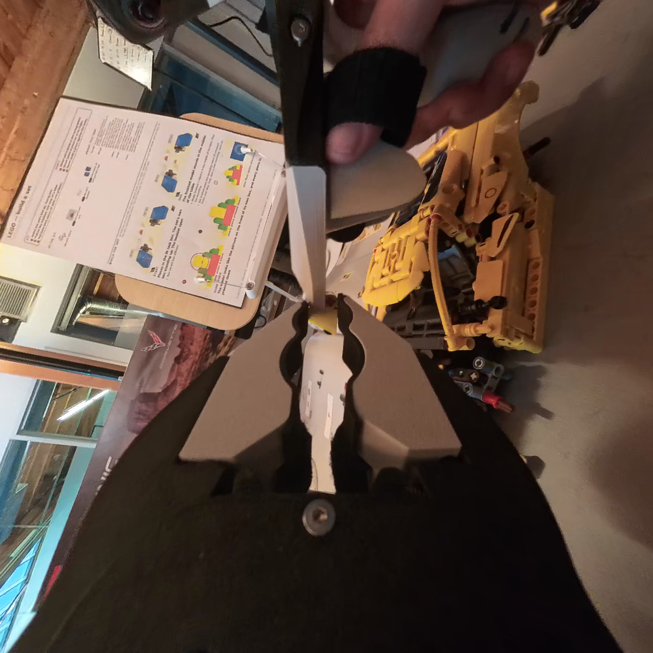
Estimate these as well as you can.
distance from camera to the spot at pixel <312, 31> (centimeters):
8.7
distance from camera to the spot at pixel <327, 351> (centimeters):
36.7
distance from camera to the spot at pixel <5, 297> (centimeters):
286.8
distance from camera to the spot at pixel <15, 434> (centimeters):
292.7
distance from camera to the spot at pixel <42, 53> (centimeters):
293.2
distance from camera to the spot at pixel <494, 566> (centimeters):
4.4
